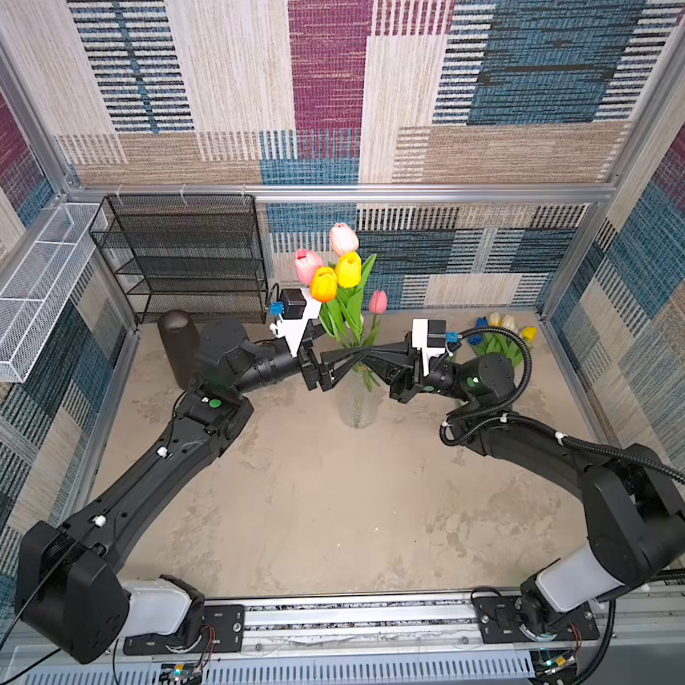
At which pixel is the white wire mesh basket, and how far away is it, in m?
(2, 343), 0.714 m
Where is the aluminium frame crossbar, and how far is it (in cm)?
(599, 193), 99.2 cm
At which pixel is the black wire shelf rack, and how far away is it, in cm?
(199, 256), 113.0 cm
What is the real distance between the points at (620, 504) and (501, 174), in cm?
77.5
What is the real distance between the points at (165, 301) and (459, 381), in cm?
87.8
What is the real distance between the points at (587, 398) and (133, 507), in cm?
109.6
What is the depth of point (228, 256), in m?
1.128
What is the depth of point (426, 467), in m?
0.945
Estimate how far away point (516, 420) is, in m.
0.626
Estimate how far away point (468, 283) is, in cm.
122.9
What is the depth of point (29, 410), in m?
0.831
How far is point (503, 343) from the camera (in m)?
1.124
